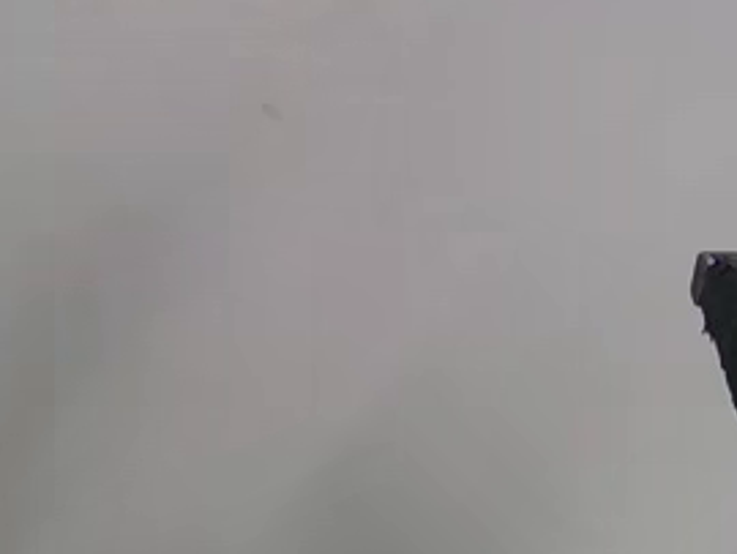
Query: Find which of the spot at <318, 454> and the spot at <312, 107> lies farther from the camera.
Result: spot at <312, 107>
Query: Depth estimate for the spot at <195, 1>, please. Use millimetres. Number only.
Result: 200
Query: Estimate the distance that separates the spot at <312, 34> and the spot at <318, 454>. Use millimetres. Number only.
Result: 96
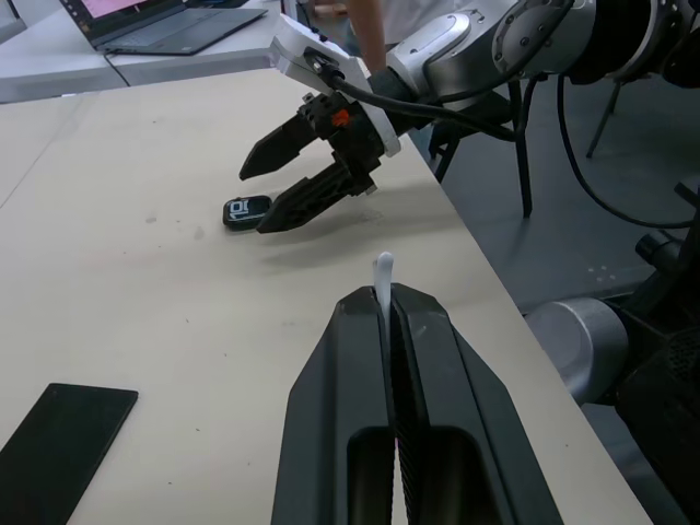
Query: Find which of the spot at <479, 253> and the spot at <123, 483> lies farther from the camera.
Result: spot at <479, 253>
Query: Depth estimate for the spot at <501, 25>, please. Use millimetres. Number only.
Result: 268
Query: Estimate the distance that separates the spot at <63, 488> and the spot at <409, 351>. Use millimetres. Number only.
Result: 210
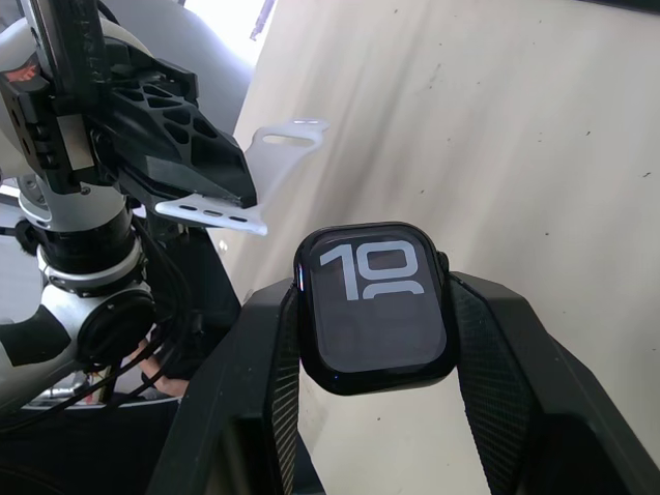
Query: Find which of the spot at <338, 126> and the spot at <263, 204> lies farther from the camera.
Result: spot at <338, 126>
Query: Depth estimate for the spot at <69, 190>, please. Use millimetres. Number only.
Result: 145
Query: Estimate the distance that separates the spot at <133, 133> and the spot at <69, 190>. Use millimetres. Number only.
Result: 47
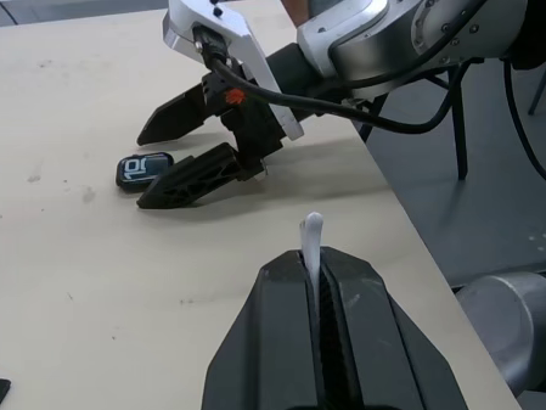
Query: Find which of the spot at <484, 20> and the spot at <273, 302> lies farther from the camera.
Result: spot at <484, 20>
Query: Depth estimate for the spot at <432, 284>, please. Use millimetres. Number only.
Result: 262
Query: Estimate the distance that separates the spot at <273, 302> and the spot at <344, 54>. Use millimetres. Number only.
Result: 250
